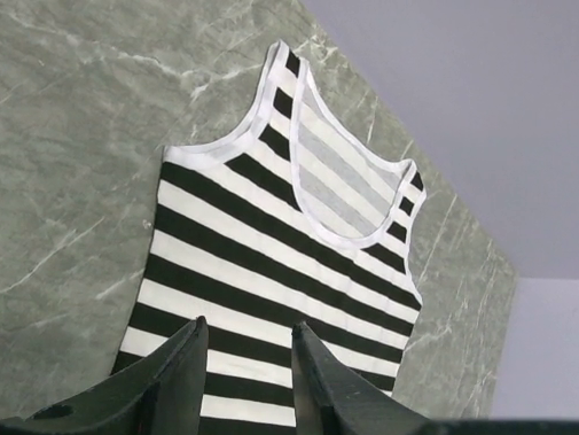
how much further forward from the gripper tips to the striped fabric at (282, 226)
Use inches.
9.4
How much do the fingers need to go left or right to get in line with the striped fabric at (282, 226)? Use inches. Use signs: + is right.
+0.7
